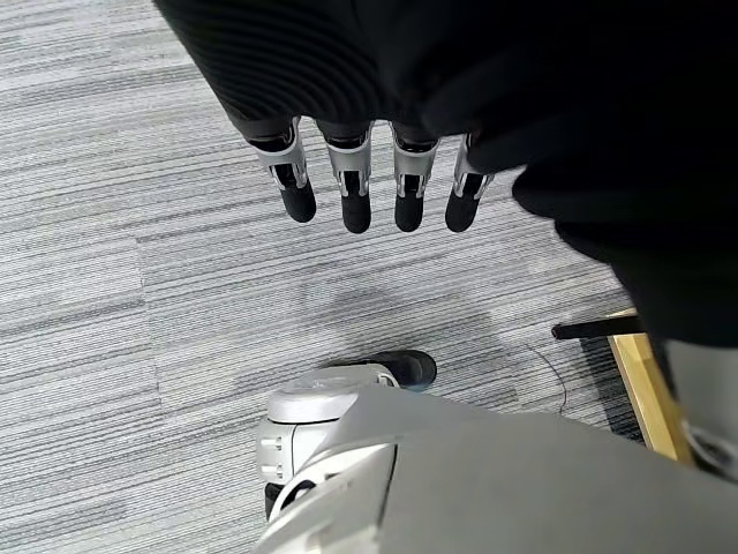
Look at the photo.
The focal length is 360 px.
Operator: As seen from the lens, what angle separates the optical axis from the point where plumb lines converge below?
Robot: 16°
